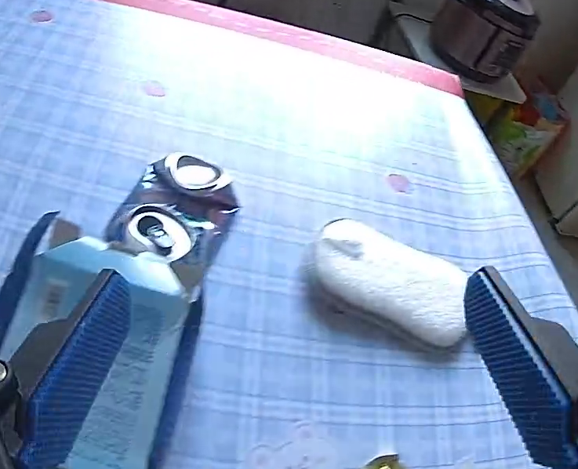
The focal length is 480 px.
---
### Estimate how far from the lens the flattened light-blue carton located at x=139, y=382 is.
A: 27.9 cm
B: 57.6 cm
A

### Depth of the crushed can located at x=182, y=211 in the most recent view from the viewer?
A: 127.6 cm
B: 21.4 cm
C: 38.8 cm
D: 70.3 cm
C

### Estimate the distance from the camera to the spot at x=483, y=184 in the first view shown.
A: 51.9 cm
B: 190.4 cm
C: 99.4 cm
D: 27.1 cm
A

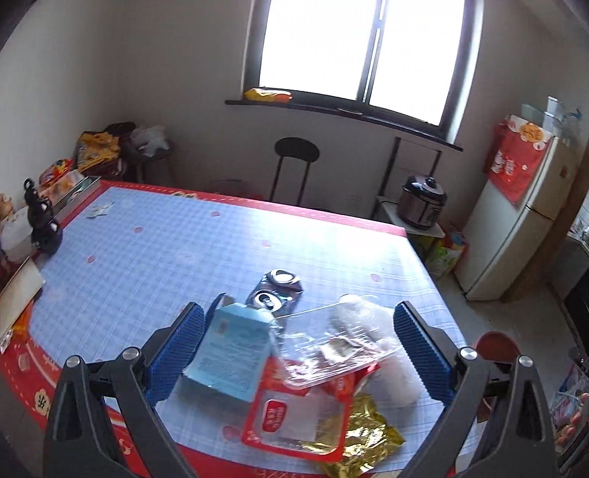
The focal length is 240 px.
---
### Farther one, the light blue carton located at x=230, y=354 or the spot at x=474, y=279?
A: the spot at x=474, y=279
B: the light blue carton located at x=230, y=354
A

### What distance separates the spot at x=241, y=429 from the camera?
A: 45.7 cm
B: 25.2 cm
B

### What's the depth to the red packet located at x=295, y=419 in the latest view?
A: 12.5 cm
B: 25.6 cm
B

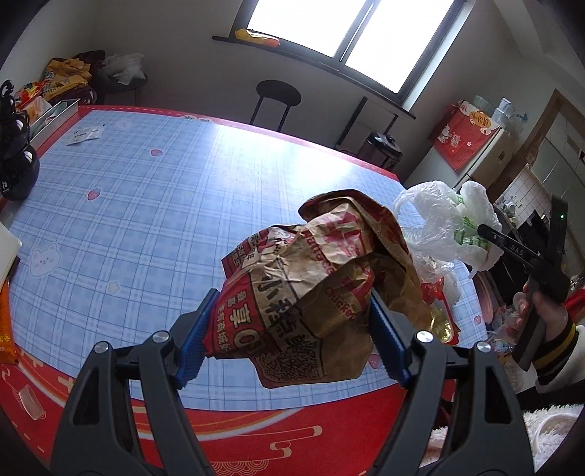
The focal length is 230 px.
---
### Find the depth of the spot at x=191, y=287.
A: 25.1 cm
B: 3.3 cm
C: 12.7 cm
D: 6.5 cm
A

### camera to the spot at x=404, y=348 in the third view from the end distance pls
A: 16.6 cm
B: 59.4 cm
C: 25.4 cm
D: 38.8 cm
D

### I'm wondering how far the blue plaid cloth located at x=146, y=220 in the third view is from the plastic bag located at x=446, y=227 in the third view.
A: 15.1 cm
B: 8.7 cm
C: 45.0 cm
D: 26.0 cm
C

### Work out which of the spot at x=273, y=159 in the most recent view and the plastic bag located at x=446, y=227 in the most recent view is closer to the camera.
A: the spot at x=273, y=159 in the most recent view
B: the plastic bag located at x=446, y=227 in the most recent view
B

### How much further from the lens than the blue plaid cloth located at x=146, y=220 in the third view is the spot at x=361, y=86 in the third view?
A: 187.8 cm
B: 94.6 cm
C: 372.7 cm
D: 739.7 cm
B

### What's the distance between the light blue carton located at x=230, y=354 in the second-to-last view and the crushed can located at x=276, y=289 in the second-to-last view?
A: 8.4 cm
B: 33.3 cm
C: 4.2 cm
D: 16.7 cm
D

